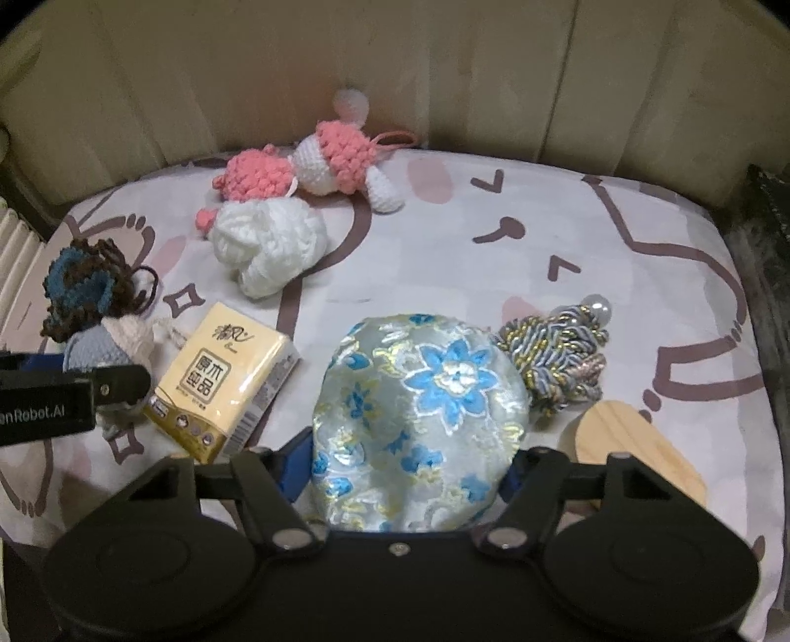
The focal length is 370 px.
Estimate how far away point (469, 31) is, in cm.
16.8
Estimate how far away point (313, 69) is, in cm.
20.2
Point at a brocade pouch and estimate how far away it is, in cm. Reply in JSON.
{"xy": [420, 420], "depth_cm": 10.7}
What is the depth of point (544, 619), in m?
0.04
